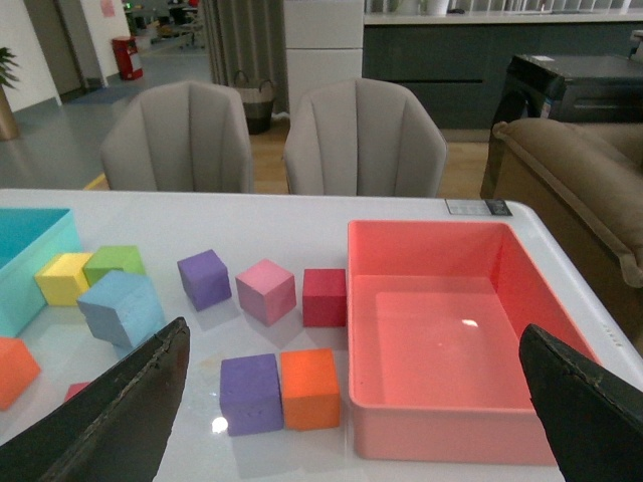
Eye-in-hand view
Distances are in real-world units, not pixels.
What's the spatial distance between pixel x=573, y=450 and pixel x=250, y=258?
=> Roughly 66 cm
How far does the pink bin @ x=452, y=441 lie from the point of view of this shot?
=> Roughly 38 cm
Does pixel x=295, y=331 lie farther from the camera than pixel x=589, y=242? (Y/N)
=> N
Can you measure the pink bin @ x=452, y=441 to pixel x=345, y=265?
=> Roughly 36 cm
